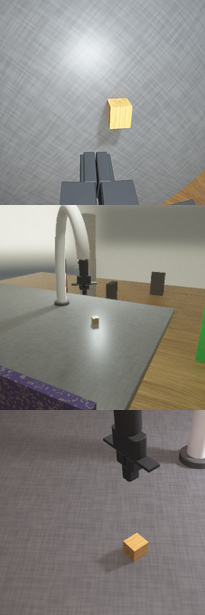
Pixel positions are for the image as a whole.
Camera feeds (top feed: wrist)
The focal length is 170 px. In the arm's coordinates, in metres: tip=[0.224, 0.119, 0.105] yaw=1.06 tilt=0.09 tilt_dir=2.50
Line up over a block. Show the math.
Block: at (119, 113)
Where the gripper would land: (87, 97)
Offset right in the image ≈ 0.044 m
Offset up in the image ≈ -0.012 m
Image right, in the arm's axes = (cos(yaw), sin(yaw)) = (cos(1.06), sin(1.06)) = (0.489, 0.872)
Image up, in the arm's axes = (-sin(yaw), cos(yaw)) = (-0.872, 0.489)
Move = offset right × image right + offset up × image up = 0.044 × (0.489, 0.872) + (-0.012) × (-0.872, 0.489) = (0.032, 0.033) m
Goal = tip + move = (0.224, 0.119) + (0.032, 0.033) = (0.256, 0.152) m
Length of the move = √(0.032² + 0.033²) = 0.046 m
Lined up to begin with (within 0.02 m)? 0.046 ≥ 0.02, so no
